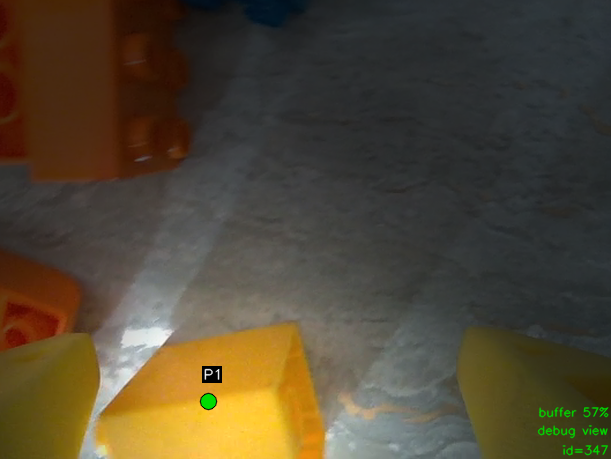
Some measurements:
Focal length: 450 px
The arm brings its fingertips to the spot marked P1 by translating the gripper 13 millimeters left, 1 millimeter down and 11 millimeters back.
